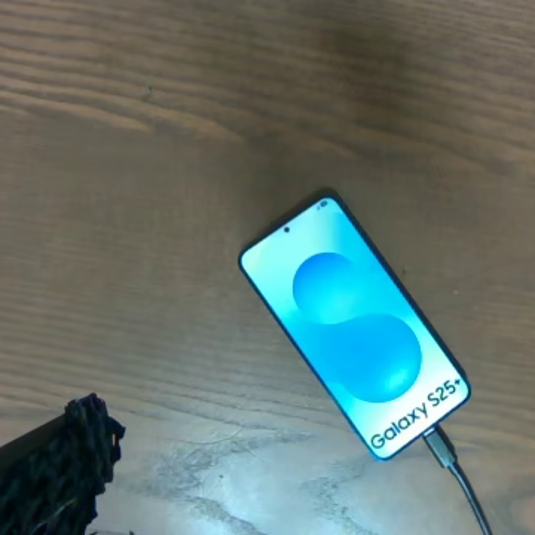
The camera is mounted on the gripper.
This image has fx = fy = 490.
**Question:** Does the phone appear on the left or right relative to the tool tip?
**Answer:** right

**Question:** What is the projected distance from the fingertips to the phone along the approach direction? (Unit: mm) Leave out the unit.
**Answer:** 182

